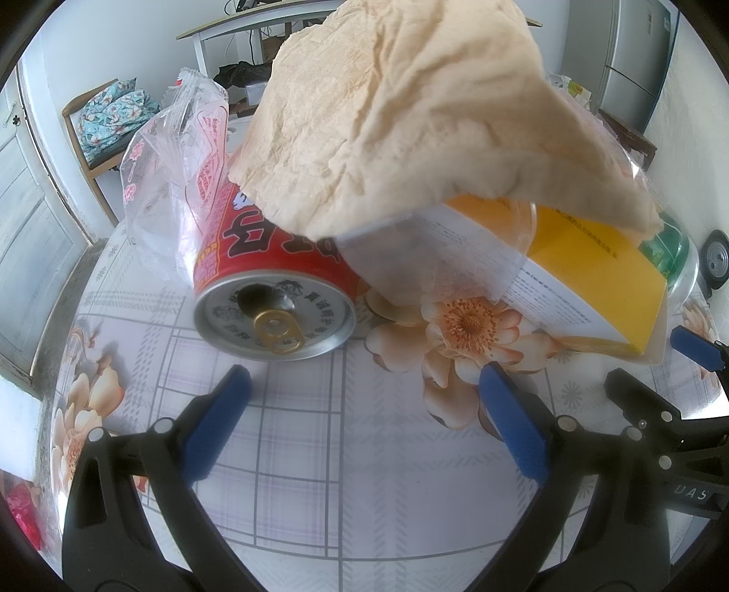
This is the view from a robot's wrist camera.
Operator: Estimate, in the real 3D scene, the distance from the surface at (297, 436) to the surface at (424, 445).
Robot: 49 millimeters
Operator: At what distance from the camera does the surface at (348, 395) appear?
Robot: 107 millimeters
Operator: For this image, determine the depth of the surface at (345, 357).
Robot: 117 millimeters
Operator: How far is the surface at (567, 399) away from the surface at (348, 395)?
Robot: 105 millimeters
Operator: Can you tell how far the surface at (554, 406) is from the camera?
Robot: 103 millimeters
